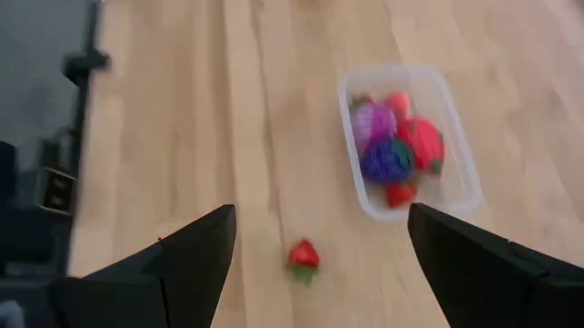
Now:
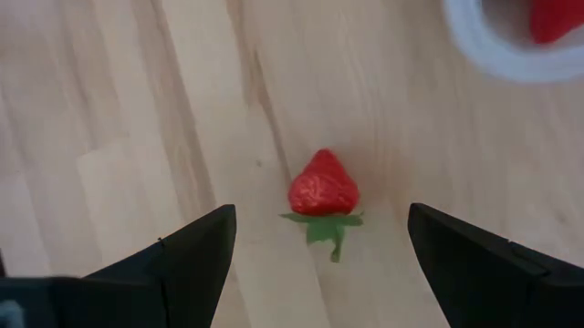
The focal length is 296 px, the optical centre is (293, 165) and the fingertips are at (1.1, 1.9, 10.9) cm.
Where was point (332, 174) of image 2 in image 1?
[310, 247]
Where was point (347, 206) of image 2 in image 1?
[316, 262]
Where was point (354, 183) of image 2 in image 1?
[318, 255]
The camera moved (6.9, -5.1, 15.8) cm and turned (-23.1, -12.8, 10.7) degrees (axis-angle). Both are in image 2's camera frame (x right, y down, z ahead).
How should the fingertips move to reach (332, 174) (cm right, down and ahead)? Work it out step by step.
Match in image 1: (310, 247)
Lens distortion: small
Without the rotation = (310, 247) rotated by (23.1, 12.8, -10.7) degrees = (382, 115)
Shift in y = 115 - 174 = -59 px
Pixels from centre = 115 - 165 = -50 px
Depth = (focal length * move down - pixels from centre * move ahead) / shift = (296 * (-5.1) - (-50) * 15.8) / (-59) = (-1509.6 - (-790)) / (-59) = -719.6 / (-59) = 12.2 cm
Right of the camera = (x - centre x) * depth / focal length = (332 - 293) * 12.2 / 296 = 1.6 cm
Down from the camera = (y - centre y) * depth / focal length = (174 - 165) * 12.2 / 296 = 0.4 cm
Offset = (right, down, depth) - fingertips = (1.6, 0.4, 12.2) - (1.1, 1.9, 10.9) = (0.5, -1.5, 1.3) cm
Between the fingers? no
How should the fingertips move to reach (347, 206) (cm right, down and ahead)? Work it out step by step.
Match in image 1: (316, 262)
Lens distortion: small
Without the rotation = (316, 262) rotated by (23.1, 12.8, -10.7) degrees = (390, 129)
Shift in y = 129 - 206 = -77 px
Pixels from centre = 129 - 165 = -36 px
Depth = (focal length * move down - pixels from centre * move ahead) / shift = (296 * (-5.1) - (-36) * 15.8) / (-77) = (-1509.6 - (-568.8)) / (-77) = -940.8 / (-77) = 12.2 cm
Right of the camera = (x - centre x) * depth / focal length = (347 - 293) * 12.2 / 296 = 2.2 cm
Down from the camera = (y - centre y) * depth / focal length = (206 - 165) * 12.2 / 296 = 1.7 cm
Offset = (right, down, depth) - fingertips = (2.2, 1.7, 12.2) - (1.1, 1.9, 10.9) = (1.1, -0.2, 1.3) cm
Between the fingers? maybe
